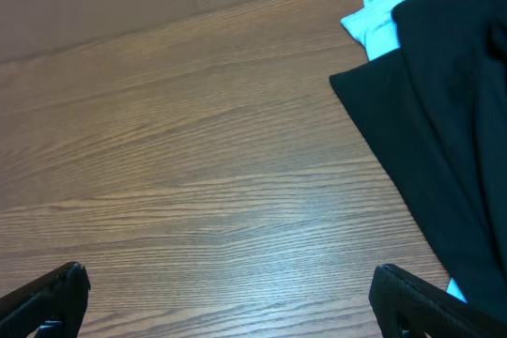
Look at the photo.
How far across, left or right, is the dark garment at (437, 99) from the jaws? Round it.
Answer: 26 centimetres right
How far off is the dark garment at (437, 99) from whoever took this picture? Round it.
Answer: 38 centimetres
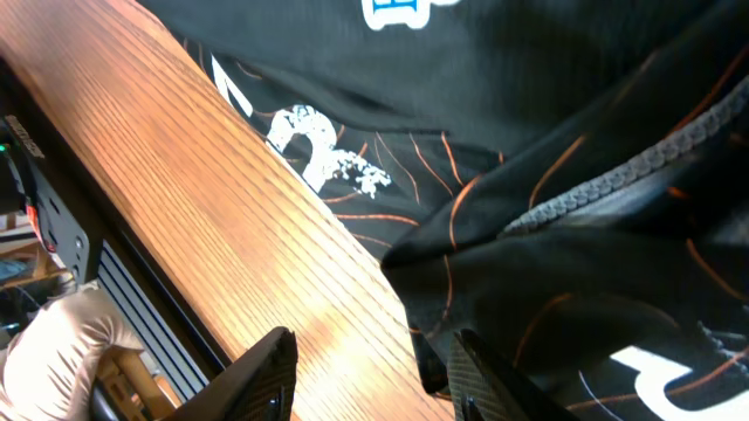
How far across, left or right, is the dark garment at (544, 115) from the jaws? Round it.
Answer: 4 centimetres right
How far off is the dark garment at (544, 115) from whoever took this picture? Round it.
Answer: 8 centimetres
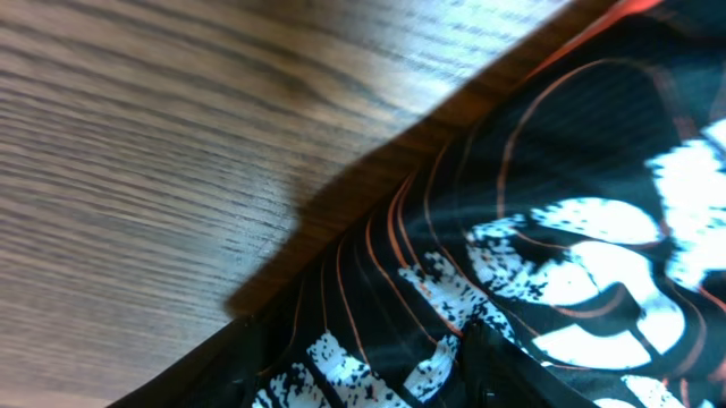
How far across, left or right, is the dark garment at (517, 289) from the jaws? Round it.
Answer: 4 centimetres right
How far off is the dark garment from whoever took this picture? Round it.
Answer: 10 centimetres
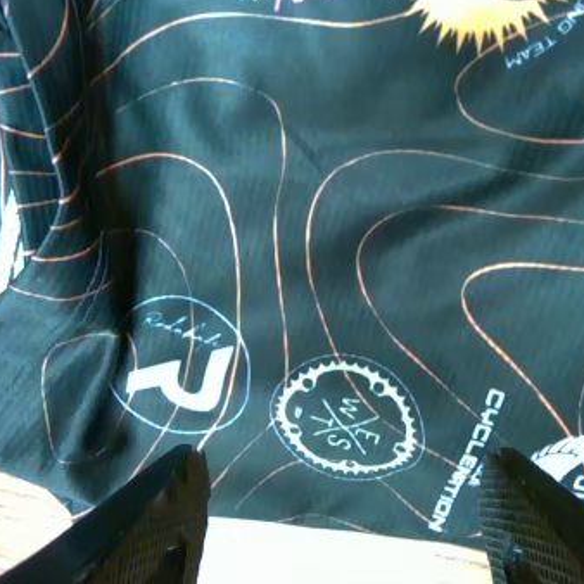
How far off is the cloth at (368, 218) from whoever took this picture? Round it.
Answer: 15 centimetres
